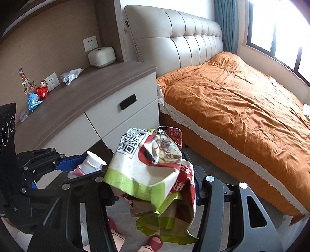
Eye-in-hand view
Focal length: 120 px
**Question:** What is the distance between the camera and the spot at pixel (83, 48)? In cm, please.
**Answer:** 48.3

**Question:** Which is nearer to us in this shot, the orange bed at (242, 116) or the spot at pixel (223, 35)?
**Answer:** orange bed at (242, 116)

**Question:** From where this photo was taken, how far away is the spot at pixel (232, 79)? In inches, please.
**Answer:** 35.0

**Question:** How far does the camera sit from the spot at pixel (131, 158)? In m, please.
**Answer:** 0.066

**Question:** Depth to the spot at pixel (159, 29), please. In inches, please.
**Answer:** 23.1

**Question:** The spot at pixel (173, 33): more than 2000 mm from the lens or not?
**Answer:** no

